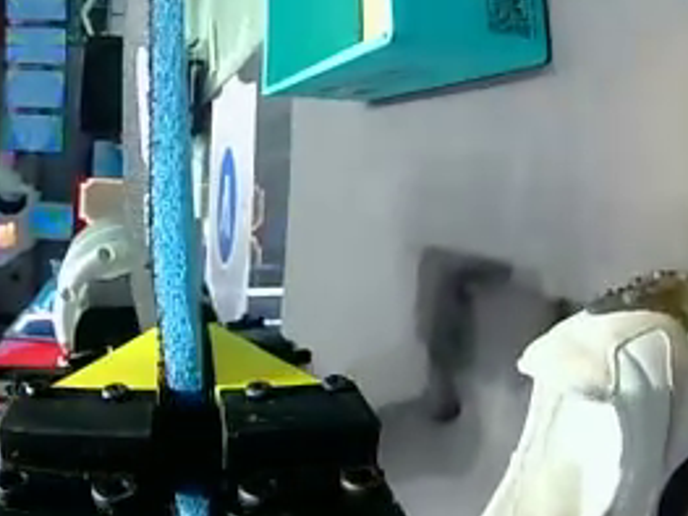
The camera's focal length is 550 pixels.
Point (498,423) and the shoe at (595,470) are 8.5 in apart.
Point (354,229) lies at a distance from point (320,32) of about 10.6 in.
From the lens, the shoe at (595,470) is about 9.6 in away.
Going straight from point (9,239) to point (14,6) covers 141.0 in.
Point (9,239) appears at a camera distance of 290.6 in.
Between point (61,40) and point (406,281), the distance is 301.3 in.
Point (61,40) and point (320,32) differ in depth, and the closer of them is point (320,32).
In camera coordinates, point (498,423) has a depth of 18.0 in.
